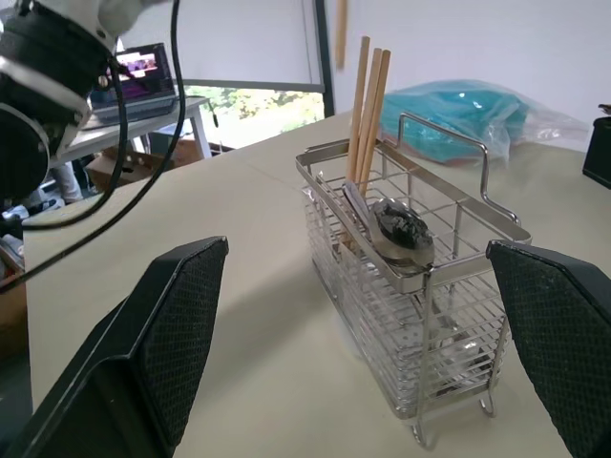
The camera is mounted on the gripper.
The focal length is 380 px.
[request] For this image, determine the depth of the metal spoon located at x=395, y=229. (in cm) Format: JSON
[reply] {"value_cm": 19.1}
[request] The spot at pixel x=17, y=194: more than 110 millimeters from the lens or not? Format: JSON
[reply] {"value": true}
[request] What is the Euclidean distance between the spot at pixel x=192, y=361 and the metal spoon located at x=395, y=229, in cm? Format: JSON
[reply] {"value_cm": 13.8}
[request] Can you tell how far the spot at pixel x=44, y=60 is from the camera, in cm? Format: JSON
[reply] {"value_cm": 23.1}
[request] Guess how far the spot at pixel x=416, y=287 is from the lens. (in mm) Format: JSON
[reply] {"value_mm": 195}
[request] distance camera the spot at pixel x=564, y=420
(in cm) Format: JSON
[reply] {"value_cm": 7.0}
